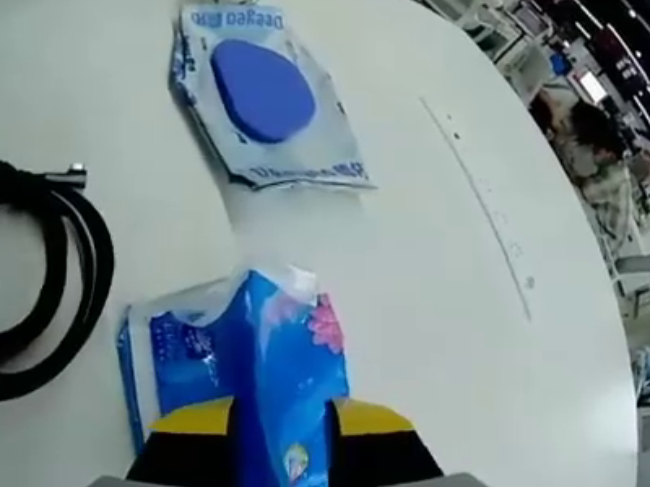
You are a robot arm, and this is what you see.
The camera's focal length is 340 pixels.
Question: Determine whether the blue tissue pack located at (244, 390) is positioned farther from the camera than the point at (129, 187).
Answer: nope

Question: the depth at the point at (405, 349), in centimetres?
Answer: Looks like 22cm.

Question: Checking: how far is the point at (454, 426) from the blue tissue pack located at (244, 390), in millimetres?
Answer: Straight line: 171mm.

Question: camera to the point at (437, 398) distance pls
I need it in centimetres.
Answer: Somewhere near 21cm.

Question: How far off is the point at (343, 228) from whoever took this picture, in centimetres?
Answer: That's 23cm.

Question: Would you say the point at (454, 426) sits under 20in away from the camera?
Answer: yep

